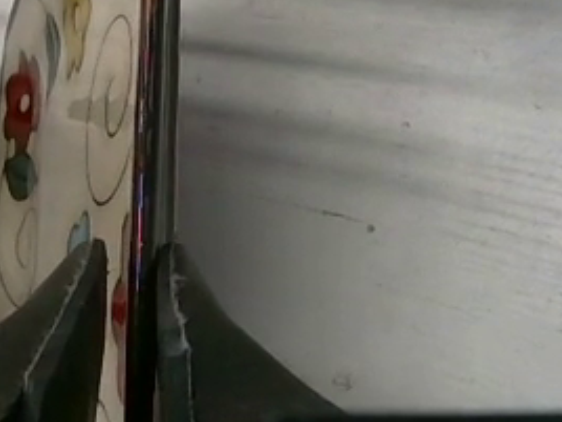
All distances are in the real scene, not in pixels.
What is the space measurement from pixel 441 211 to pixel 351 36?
67 millimetres

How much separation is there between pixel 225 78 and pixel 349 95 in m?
0.047

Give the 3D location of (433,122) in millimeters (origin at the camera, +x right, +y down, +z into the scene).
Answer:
(47, -28, 266)

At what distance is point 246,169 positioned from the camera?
28.7 centimetres

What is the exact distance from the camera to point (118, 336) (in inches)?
5.50

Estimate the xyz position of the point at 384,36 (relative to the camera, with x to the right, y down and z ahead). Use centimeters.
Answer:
(3.4, -5.8, 27.6)

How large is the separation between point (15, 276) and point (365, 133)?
0.416 feet

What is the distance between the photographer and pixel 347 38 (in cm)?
28.1

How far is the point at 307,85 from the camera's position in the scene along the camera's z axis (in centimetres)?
28.4

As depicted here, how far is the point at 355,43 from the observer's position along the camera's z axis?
0.280 m

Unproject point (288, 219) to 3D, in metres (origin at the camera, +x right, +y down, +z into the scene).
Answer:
(0.002, 0.003, 0.279)

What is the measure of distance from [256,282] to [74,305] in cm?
17.3

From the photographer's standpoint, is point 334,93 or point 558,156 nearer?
point 558,156

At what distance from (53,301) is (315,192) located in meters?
0.175

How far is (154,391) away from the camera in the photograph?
13.5 centimetres

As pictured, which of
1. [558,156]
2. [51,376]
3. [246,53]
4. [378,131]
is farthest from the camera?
[246,53]

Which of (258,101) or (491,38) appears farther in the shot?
(258,101)

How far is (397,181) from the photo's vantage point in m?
0.267

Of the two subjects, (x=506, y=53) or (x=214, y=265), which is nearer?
(x=506, y=53)

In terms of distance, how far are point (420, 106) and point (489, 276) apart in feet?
0.187

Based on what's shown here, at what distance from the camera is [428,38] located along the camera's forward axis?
0.887 ft

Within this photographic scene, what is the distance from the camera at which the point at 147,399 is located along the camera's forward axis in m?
0.135

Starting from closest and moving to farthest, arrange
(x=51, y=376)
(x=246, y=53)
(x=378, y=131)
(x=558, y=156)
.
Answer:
(x=51, y=376) → (x=558, y=156) → (x=378, y=131) → (x=246, y=53)
